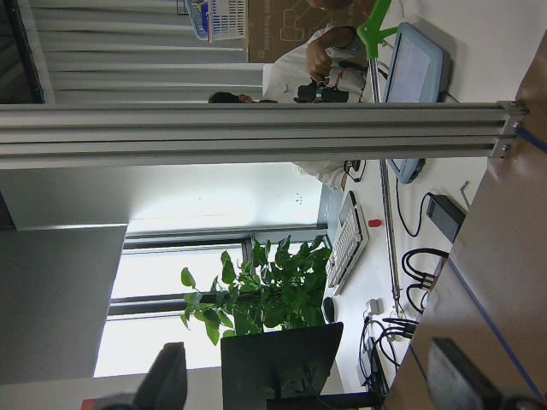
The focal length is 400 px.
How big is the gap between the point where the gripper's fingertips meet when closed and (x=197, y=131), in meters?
0.306

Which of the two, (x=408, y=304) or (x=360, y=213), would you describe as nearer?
(x=408, y=304)

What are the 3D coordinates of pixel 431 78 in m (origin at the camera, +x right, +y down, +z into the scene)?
(0.293, -0.239, 0.748)

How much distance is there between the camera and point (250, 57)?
2394 mm

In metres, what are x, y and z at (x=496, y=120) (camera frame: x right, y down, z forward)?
(0.256, -0.099, 0.461)

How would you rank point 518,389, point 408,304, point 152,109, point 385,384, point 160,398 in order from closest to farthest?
1. point 160,398
2. point 152,109
3. point 518,389
4. point 408,304
5. point 385,384

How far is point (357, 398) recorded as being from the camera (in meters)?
1.135

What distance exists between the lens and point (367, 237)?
1.191 m

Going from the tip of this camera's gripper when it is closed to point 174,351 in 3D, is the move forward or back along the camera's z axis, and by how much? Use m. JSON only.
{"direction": "back", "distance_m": 0.025}

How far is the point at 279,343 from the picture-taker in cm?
102.1

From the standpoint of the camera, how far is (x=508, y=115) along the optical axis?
1.499 ft

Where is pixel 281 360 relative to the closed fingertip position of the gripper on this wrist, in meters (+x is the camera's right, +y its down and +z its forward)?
(0.005, 0.363, 0.917)

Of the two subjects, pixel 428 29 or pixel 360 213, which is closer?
pixel 428 29

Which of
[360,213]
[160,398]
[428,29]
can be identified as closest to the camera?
[160,398]

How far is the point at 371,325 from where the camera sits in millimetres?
1191

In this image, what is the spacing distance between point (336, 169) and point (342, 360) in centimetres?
76.8

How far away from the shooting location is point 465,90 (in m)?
0.702

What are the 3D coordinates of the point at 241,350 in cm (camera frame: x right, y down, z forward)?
(-8.6, 37.1, 101.2)

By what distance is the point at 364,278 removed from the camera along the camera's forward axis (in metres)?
1.240

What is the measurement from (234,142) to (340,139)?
4.69 inches

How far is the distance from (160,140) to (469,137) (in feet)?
1.165

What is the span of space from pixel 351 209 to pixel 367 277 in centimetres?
21.4

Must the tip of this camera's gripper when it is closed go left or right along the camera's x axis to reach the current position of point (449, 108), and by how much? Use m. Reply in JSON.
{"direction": "right", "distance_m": 0.188}

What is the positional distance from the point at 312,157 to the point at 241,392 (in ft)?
3.100

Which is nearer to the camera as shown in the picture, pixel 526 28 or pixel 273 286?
pixel 526 28

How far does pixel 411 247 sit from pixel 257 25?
1849mm

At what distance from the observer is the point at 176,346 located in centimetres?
14.2
